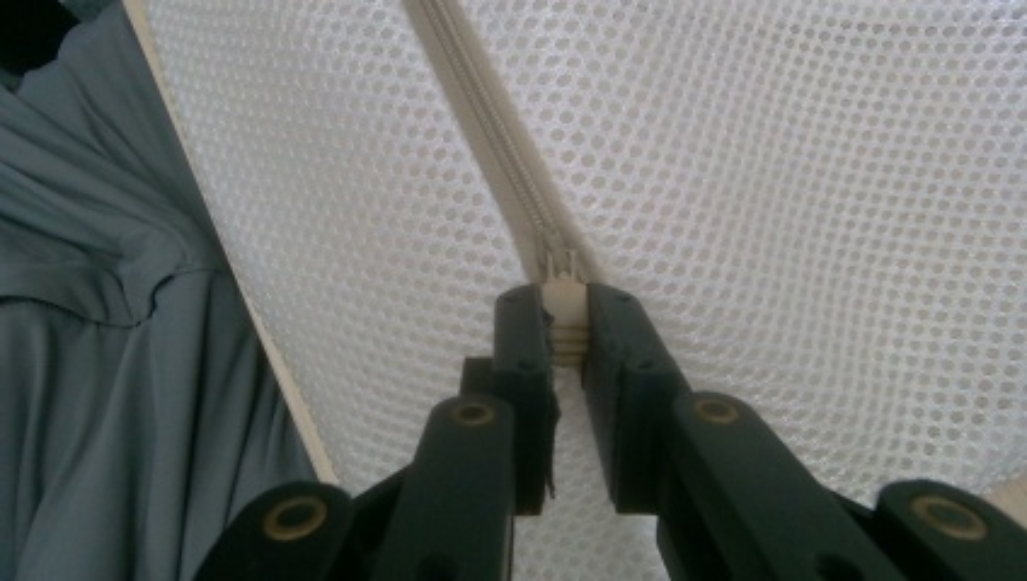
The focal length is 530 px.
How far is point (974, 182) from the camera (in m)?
0.12
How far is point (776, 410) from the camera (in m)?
0.12
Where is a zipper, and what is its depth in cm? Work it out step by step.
Pixel: (500, 141)
Endpoints: (490, 184), (542, 163)
Size in pixels = √((542 − 490)² + (184 − 163)²) = 56 px
Physical size ≈ 1.1 cm
Distance from the camera = focal length × physical size / size in pixels = 530 × 1.1 / 56 = 10.4 cm
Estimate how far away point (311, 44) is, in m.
0.11
